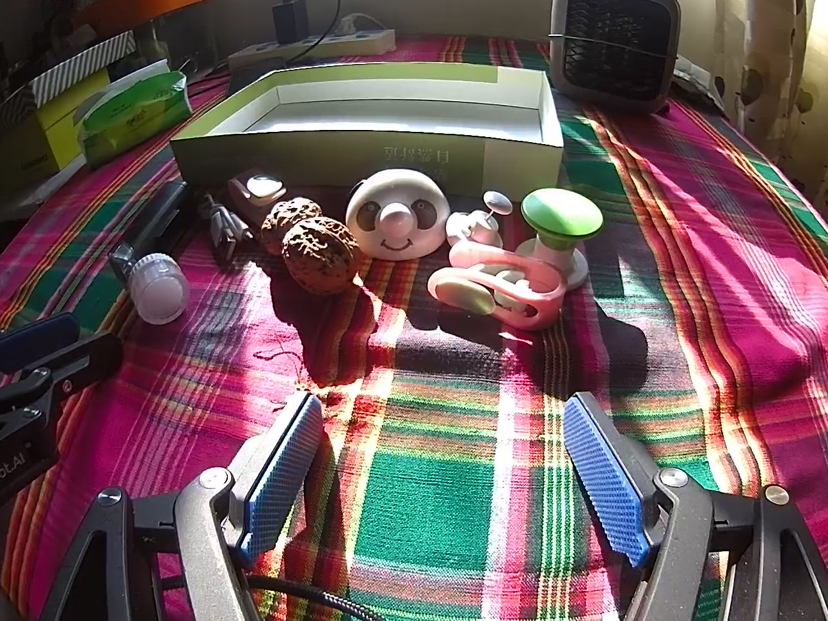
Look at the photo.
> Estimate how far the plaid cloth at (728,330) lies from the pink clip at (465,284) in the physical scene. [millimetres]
The segment joining the pink clip at (465,284) and the plaid cloth at (728,330) has a length of 122 mm.
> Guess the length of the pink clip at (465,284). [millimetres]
The overall length of the pink clip at (465,284) works out to 43 mm.
